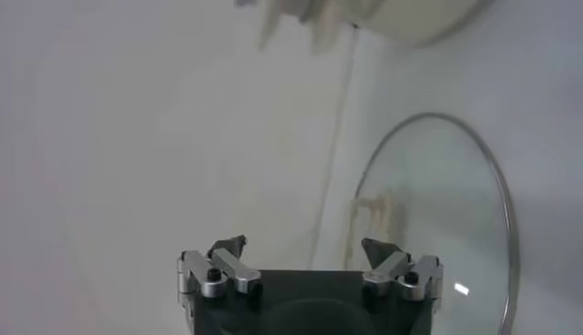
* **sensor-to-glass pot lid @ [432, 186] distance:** 0.294 m
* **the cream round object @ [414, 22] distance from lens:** 0.278 m
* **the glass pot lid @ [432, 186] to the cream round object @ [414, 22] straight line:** 0.156 m
